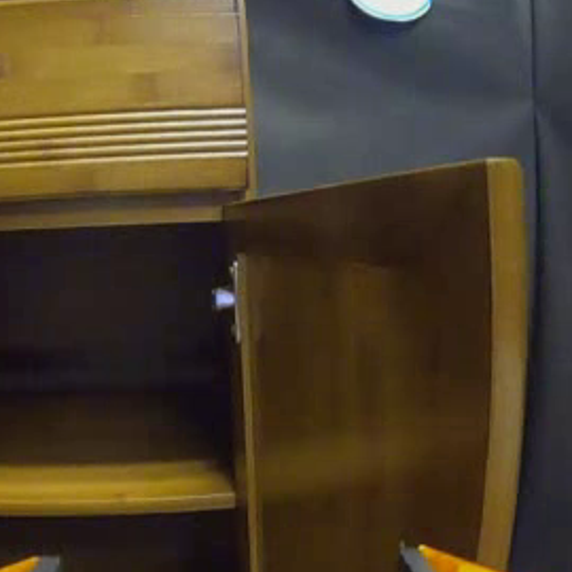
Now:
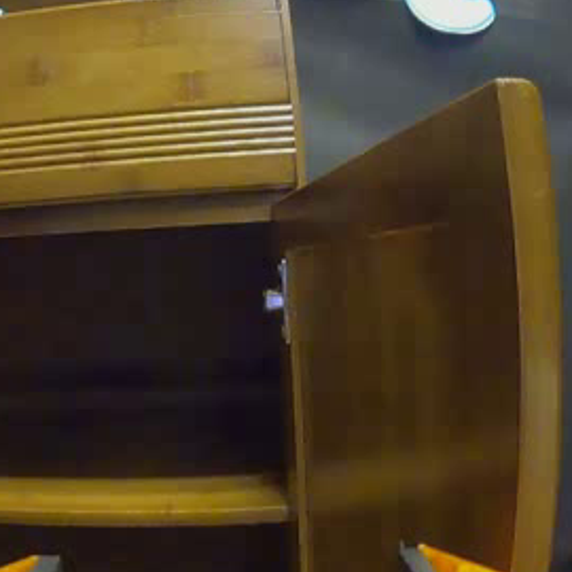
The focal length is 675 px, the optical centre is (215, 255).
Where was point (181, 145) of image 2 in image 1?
[135, 145]
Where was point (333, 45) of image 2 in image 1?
[272, 31]
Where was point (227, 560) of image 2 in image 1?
[170, 539]
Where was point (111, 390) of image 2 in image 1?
[45, 372]
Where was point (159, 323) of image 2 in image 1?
[93, 305]
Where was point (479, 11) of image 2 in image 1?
out of view
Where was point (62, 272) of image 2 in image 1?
out of view
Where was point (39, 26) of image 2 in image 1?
out of view
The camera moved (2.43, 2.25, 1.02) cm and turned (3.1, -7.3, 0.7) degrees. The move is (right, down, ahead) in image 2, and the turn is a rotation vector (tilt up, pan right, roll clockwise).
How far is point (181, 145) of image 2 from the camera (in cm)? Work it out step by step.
In image 1: (135, 145)
Lens distortion: too large to triangulate
Depth by eye ≈ 41.6 cm
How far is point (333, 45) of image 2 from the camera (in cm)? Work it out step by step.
In image 1: (272, 31)
Lens distortion: too large to triangulate
Depth by eye ≈ 98.1 cm
